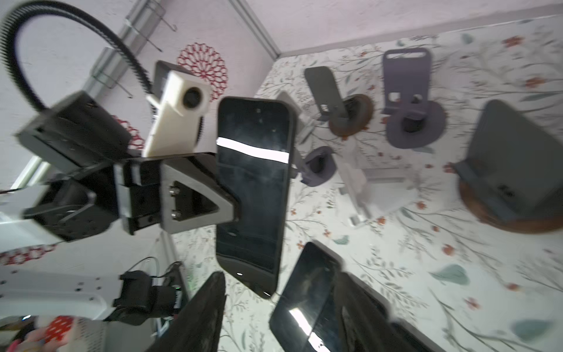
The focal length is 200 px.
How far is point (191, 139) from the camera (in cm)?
20.7
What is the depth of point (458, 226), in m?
0.234
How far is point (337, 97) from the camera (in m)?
0.328
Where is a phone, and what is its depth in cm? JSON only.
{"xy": [255, 122], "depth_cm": 13.9}
